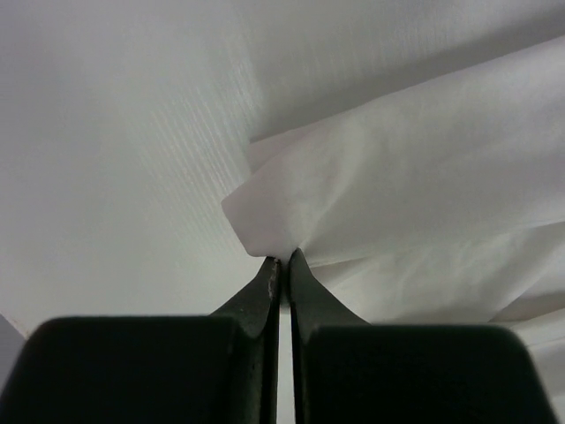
**Question:** What distance is the spot at pixel (x=356, y=187) from the camera at? Give it in cm. Round it. Don't use digits.
**Answer:** Seventeen centimetres.

**Question:** How far back from the lens is the spot at pixel (x=425, y=61)? Give it in cm. Round it. Don't use digits.
**Answer:** Fifteen centimetres.

**Question:** Any idea how far the spot at pixel (x=337, y=203) is from the spot at pixel (x=506, y=295)? Give it in cm. Round it. Don't use digits.
**Answer:** Twelve centimetres.

**Question:** Taking depth into account, what's the distance between the spot at pixel (x=539, y=87) and the spot at pixel (x=356, y=187)? Give it in cm. Round it. Don't use digits.
**Answer:** Nine centimetres.

**Question:** How much distance separates the camera from the spot at pixel (x=506, y=295)? Give it in cm. Round it. Don't use digits.
**Answer:** Twenty centimetres.

**Question:** Is the spot at pixel (x=539, y=87) nearer than 8.5 centimetres to the camera or not?
**Answer:** No.

